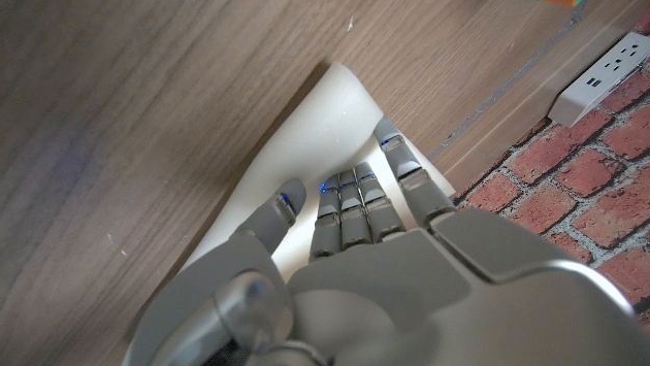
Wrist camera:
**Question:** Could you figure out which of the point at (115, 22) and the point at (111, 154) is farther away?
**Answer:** The point at (111, 154) sits farther back.

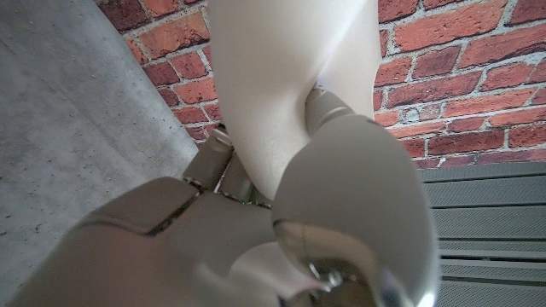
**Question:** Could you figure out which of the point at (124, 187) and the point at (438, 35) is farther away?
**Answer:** The point at (124, 187) sits farther back.

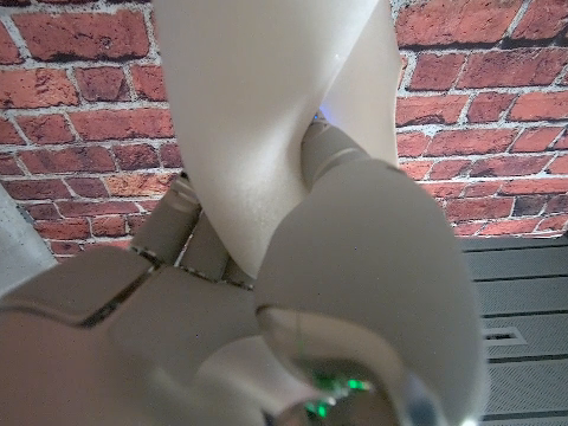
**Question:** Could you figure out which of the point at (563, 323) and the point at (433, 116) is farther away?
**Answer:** The point at (563, 323) sits farther back.

